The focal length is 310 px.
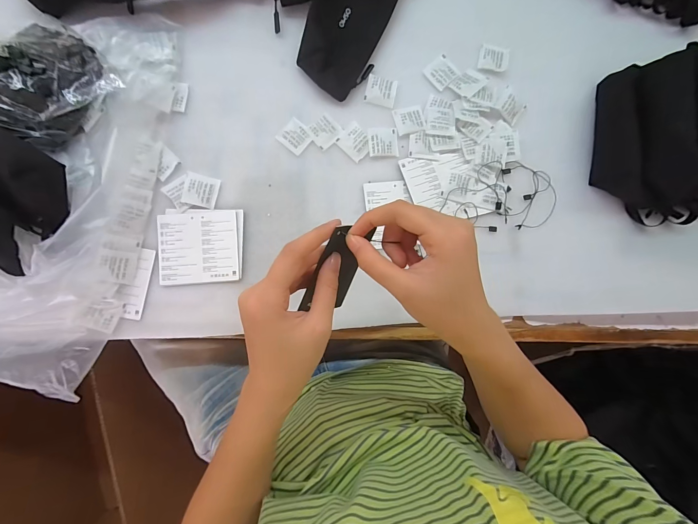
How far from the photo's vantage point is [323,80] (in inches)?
16.12

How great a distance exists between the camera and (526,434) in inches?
11.27

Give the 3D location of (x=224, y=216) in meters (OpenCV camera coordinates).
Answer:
(-0.161, -0.058, 0.397)

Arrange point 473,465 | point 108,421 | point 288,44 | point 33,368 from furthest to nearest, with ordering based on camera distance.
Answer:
point 108,421 > point 288,44 > point 33,368 > point 473,465

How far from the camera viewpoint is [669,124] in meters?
0.37

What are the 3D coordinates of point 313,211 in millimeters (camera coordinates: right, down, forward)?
(-47, -67, 405)

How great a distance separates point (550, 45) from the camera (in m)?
0.46

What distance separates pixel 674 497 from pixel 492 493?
0.74 meters

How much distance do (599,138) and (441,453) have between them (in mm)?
457

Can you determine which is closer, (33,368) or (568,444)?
(568,444)

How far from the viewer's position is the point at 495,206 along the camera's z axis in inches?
16.42

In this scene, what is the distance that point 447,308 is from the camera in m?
0.21

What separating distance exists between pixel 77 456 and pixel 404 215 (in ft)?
3.78

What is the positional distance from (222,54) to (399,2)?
0.26 metres

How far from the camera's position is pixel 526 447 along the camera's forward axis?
29.3 cm

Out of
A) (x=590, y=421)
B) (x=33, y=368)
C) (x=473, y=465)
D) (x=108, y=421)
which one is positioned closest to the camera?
(x=473, y=465)

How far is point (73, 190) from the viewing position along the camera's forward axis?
0.36m

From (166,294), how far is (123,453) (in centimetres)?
37.7

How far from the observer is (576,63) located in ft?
1.47

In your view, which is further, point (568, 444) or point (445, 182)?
point (445, 182)

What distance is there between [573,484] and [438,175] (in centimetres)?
35.0

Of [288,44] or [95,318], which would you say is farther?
[288,44]

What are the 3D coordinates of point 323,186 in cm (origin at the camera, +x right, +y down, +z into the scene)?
(-3.4, -10.1, 40.9)
